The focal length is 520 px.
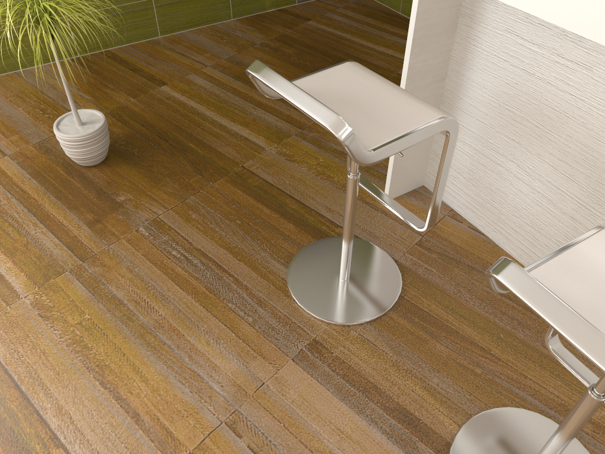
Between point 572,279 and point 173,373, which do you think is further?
point 173,373

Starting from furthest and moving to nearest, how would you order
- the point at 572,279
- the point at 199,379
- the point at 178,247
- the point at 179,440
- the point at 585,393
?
1. the point at 178,247
2. the point at 199,379
3. the point at 179,440
4. the point at 585,393
5. the point at 572,279

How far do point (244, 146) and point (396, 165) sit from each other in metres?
0.79

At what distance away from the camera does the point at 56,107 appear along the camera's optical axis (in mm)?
2774

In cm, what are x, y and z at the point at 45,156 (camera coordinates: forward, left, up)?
(246, 121, 33)

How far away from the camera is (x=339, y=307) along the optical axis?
1820 millimetres

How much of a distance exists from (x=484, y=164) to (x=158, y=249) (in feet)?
4.21

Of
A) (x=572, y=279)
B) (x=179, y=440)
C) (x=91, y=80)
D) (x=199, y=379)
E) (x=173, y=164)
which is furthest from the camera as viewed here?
(x=91, y=80)

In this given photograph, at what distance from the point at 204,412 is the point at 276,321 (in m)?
0.38

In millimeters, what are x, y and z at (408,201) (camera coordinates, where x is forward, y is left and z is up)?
(2241, -454, 107)

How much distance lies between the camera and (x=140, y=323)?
1783 mm

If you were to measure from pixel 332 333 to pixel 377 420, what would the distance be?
1.07 ft

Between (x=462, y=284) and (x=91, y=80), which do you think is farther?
(x=91, y=80)

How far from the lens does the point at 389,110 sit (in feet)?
4.53

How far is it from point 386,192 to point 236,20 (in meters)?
2.04

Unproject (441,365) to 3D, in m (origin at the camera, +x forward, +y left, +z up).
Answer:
(1.67, -0.44, -0.44)

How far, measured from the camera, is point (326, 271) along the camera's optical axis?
1941 mm

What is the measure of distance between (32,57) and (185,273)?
1975mm

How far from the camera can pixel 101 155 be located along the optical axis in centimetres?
237

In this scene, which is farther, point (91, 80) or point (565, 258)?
point (91, 80)

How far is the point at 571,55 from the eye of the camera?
1512 mm

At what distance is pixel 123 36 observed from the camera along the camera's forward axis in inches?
129

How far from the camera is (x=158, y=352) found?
67.0 inches
